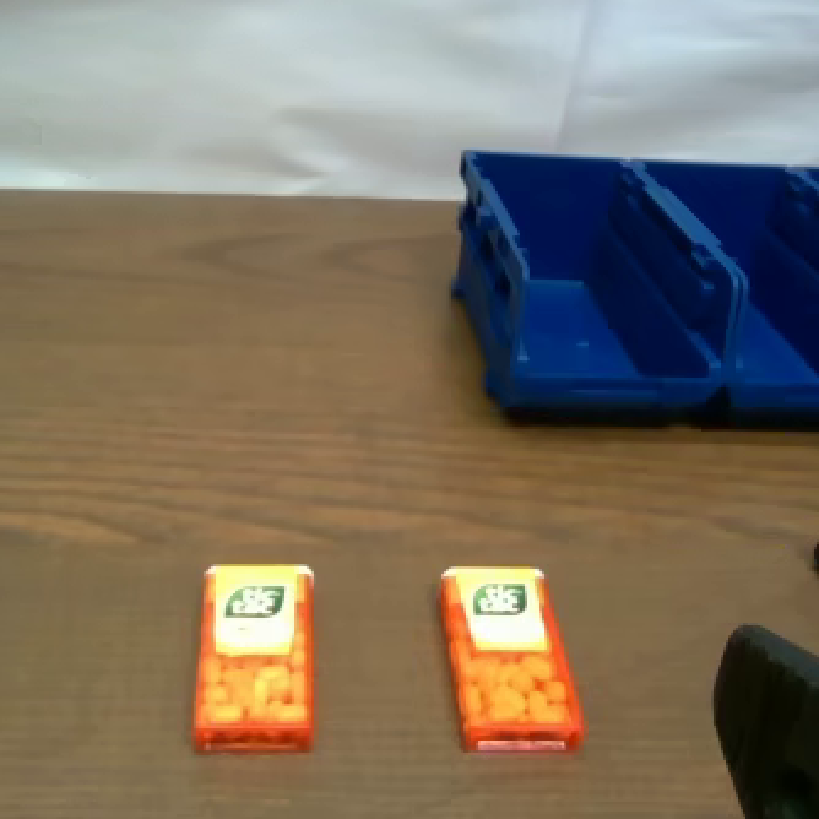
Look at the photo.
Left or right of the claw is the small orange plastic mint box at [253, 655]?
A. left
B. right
A.

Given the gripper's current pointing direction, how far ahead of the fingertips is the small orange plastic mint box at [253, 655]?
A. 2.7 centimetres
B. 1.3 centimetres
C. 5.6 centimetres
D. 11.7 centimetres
D.

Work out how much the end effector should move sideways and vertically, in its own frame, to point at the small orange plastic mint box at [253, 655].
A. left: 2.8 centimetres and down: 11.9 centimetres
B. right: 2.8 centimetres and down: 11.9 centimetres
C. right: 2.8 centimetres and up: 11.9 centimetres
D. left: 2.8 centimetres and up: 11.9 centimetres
A.

